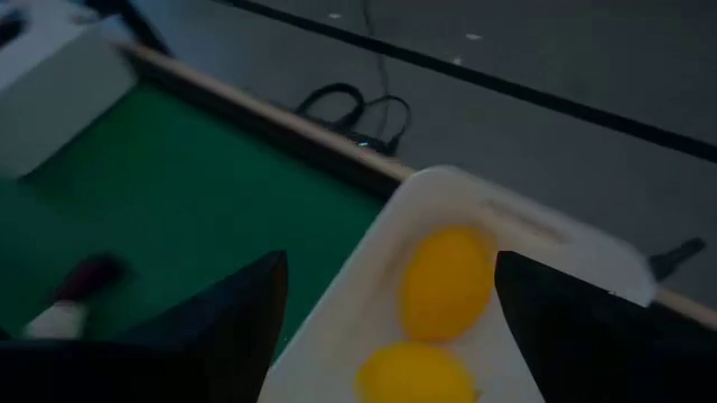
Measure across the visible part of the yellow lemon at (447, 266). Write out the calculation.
Real size ~ 7.3 cm
Edge pixels: (442, 340), (450, 226)
Size in the image = sqrt((450 - 442)**2 + (340 - 226)**2) = 114 px
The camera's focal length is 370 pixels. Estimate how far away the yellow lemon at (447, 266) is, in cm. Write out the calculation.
Depth = focal length * real size / size in the image = 370 * 7.3 / 114 = 23.7 cm
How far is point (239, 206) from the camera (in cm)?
33.5
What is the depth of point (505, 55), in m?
1.503
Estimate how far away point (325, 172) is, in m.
0.339
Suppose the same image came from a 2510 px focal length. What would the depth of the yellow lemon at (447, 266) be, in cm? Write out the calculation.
Depth = focal length * real size / size in the image = 2510 * 7.3 / 114 = 160.7 cm
